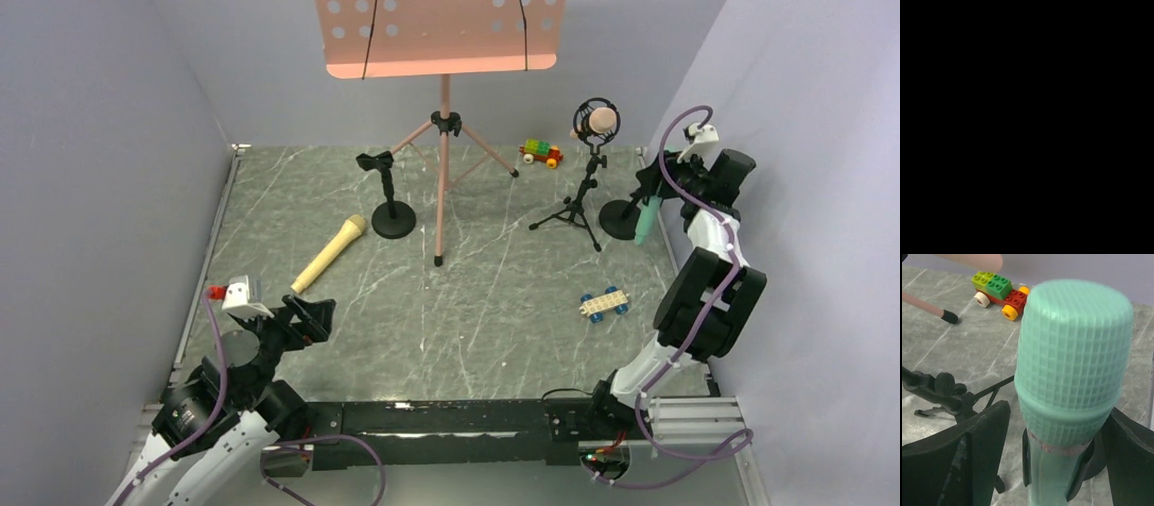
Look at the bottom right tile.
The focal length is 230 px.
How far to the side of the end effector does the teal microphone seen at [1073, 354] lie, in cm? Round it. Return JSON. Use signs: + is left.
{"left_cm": -1}
